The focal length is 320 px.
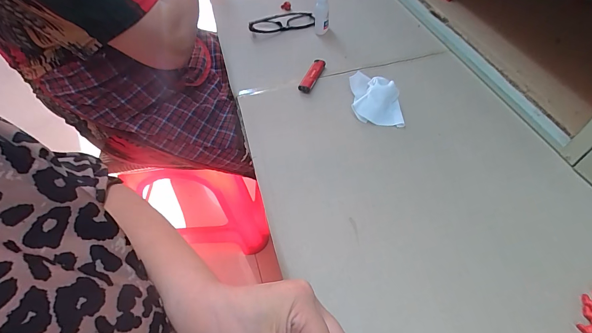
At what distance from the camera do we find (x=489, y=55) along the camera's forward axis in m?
0.50

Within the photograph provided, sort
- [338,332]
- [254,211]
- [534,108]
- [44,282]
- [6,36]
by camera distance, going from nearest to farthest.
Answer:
[44,282] < [338,332] < [534,108] < [6,36] < [254,211]

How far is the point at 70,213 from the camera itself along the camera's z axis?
0.681ft

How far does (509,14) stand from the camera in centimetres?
63.5

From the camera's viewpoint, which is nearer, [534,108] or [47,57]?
[534,108]

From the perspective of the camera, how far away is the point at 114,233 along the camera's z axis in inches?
8.91

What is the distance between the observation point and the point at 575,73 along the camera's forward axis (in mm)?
649

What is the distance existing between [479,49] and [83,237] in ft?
1.88

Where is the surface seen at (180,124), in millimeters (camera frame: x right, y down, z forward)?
(-227, -83, 627)

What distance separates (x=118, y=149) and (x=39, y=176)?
0.51m

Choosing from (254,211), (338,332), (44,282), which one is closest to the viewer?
(44,282)

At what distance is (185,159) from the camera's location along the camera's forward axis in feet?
2.21

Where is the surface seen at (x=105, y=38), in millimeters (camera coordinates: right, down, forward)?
(-290, -194, 484)

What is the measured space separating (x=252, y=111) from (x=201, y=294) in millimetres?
303

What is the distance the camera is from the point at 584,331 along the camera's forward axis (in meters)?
0.27

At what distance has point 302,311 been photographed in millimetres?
191

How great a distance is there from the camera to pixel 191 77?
67.0 centimetres

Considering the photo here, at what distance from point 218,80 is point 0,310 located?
25.22 inches

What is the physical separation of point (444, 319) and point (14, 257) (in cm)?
31.5

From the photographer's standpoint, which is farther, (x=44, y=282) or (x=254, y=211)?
(x=254, y=211)

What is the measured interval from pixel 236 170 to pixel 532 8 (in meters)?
0.69

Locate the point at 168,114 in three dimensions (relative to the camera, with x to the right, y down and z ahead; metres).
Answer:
(-0.250, -0.101, 0.623)

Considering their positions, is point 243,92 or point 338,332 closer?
point 338,332
